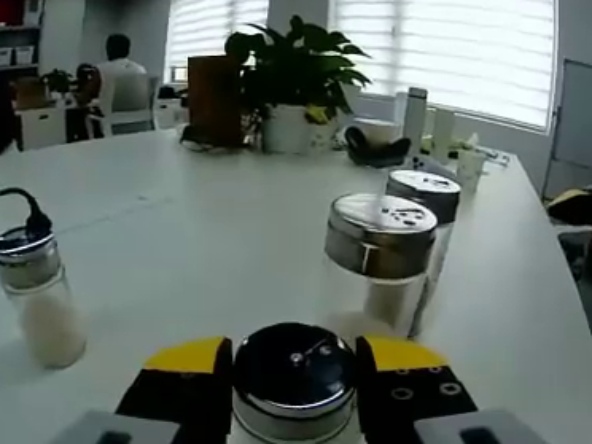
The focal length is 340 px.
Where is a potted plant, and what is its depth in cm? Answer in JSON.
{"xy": [298, 72], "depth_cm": 80.4}
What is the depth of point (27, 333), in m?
0.144
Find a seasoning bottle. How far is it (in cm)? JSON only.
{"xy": [433, 191], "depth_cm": 20.1}
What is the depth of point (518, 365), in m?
0.193
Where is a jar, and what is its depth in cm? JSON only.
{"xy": [379, 236], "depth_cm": 13.6}
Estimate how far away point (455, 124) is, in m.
2.015
